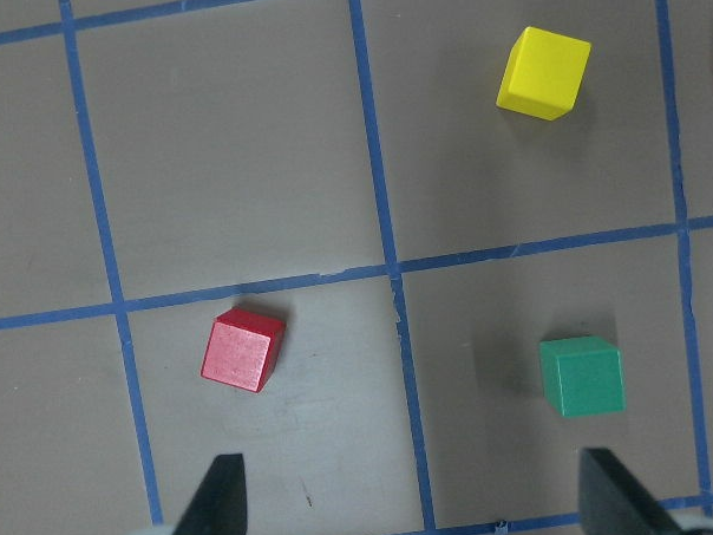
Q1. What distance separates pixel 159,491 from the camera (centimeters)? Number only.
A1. 48.5

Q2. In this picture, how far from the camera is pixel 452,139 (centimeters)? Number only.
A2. 44.7

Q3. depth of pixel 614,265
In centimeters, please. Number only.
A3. 45.0

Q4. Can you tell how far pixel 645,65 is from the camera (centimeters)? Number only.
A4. 43.5

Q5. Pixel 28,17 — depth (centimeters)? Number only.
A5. 45.3

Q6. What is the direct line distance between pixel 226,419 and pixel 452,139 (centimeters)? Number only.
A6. 30.6

